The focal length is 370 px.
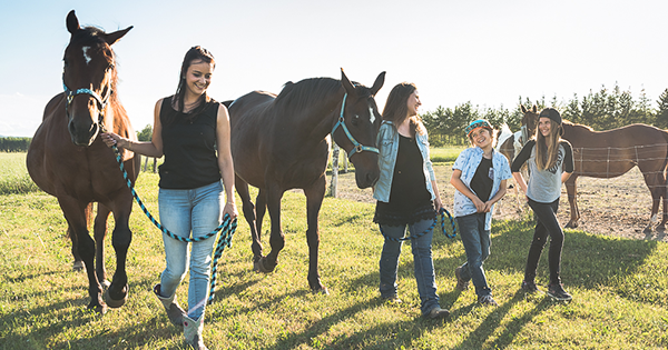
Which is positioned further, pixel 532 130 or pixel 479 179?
pixel 532 130

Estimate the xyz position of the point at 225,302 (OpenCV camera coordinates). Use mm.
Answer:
(-1074, 1267, 3652)

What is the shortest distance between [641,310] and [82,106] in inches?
196

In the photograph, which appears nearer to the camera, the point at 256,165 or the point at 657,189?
the point at 256,165

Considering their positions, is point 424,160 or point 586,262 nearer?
point 424,160

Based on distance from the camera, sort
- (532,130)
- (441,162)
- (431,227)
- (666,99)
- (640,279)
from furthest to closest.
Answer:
(666,99), (441,162), (532,130), (640,279), (431,227)

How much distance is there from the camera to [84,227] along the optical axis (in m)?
3.36

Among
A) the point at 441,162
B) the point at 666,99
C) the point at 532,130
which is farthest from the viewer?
the point at 666,99

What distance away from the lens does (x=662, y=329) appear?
3.10 m

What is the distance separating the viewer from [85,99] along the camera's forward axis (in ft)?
8.50

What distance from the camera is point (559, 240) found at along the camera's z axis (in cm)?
380

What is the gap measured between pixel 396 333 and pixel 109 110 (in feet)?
10.0

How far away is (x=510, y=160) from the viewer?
9617 millimetres

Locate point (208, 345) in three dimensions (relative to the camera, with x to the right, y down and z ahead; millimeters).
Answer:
(-969, 1318, 2855)

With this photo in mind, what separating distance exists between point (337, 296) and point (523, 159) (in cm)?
254

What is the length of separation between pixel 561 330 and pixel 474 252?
928 mm

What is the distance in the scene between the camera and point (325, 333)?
9.96 ft

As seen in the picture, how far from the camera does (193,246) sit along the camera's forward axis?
2551 millimetres

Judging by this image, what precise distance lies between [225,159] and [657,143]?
28.9ft

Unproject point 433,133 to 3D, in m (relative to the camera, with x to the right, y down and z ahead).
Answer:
(14.32, -5.92, 53.06)

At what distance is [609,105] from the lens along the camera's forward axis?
45375mm

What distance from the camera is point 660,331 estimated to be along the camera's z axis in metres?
3.03

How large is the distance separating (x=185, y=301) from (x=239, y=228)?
139 inches
